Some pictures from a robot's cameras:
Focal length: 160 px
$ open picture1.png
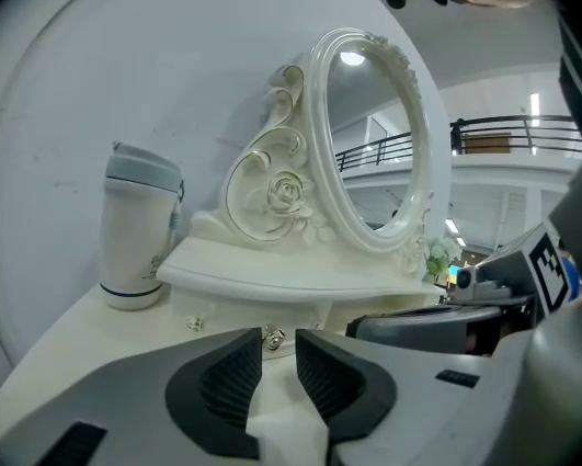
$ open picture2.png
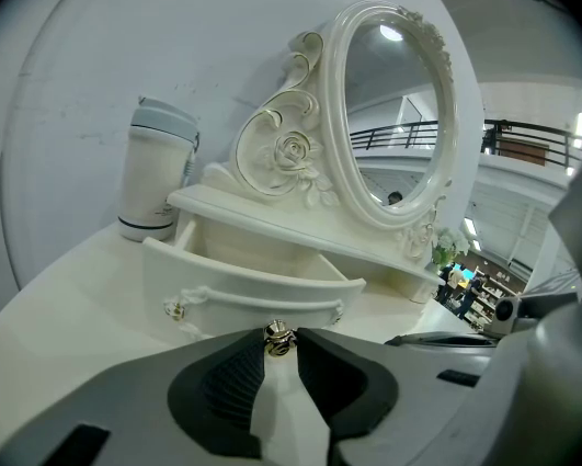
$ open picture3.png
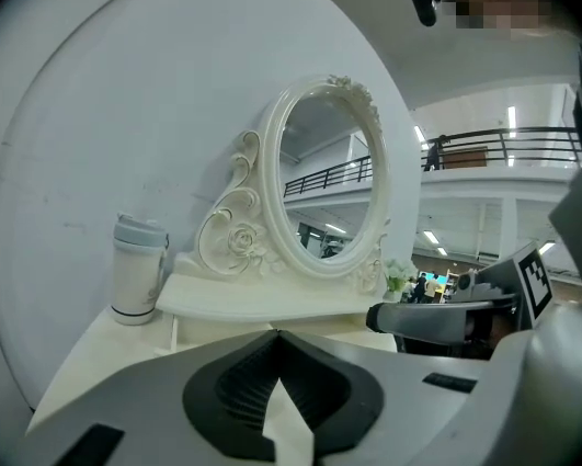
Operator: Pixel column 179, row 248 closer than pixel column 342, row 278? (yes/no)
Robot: Yes
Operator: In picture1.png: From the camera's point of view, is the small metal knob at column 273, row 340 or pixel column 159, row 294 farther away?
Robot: Farther: pixel column 159, row 294
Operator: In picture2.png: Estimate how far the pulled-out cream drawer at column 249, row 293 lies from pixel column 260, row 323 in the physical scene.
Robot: Best guess: 2.5 cm.
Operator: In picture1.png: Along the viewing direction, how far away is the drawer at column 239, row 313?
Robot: Roughly 12.1 cm.
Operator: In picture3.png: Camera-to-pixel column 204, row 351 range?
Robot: The camera is 6.5 cm from pixel column 204, row 351.
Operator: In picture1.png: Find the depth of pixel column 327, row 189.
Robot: Close to 28.4 cm.
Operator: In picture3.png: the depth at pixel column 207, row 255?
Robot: About 30.3 cm from the camera.
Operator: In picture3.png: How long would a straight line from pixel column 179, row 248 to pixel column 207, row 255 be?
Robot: Approximately 7.9 cm.
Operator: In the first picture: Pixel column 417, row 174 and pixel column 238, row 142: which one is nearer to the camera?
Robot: Pixel column 238, row 142 is nearer.
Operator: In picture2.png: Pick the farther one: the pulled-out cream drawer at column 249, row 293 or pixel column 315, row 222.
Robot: pixel column 315, row 222
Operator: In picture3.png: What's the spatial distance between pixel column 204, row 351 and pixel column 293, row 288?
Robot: Just about 37.2 cm.
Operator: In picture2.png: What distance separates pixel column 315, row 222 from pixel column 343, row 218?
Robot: Around 6.9 cm, point to point.
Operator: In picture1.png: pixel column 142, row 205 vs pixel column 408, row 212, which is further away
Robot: I think pixel column 408, row 212.
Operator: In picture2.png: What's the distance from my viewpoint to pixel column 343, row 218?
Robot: Roughly 35.2 cm.
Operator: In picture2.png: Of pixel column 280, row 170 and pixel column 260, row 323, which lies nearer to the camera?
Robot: Pixel column 260, row 323 is closer.
